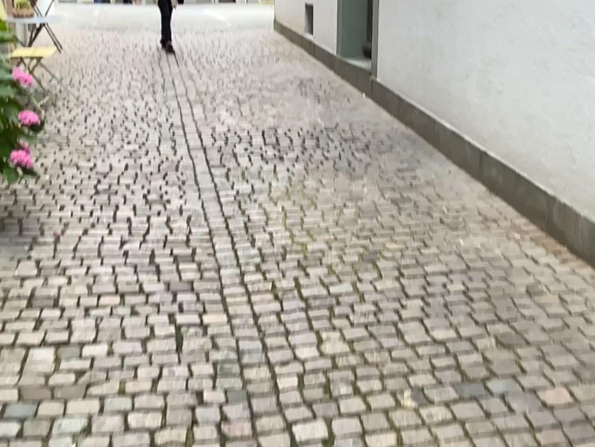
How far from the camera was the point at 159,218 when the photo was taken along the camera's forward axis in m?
4.41

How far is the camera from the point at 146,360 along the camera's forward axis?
9.73 feet

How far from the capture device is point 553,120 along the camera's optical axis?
403 cm

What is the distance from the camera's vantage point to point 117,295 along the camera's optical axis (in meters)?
3.48

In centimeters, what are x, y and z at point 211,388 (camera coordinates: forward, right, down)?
(280, -28, 53)

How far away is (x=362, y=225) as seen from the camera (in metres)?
4.26

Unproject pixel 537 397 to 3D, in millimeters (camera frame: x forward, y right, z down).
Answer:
(2679, 743, 536)

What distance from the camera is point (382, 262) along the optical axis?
3.80m

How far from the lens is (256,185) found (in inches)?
194

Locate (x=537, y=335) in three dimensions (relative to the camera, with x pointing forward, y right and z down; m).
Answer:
(3.08, 0.86, 0.40)

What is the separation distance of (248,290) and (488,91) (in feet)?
6.76

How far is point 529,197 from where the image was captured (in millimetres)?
4284

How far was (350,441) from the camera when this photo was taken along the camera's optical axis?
2.50 m
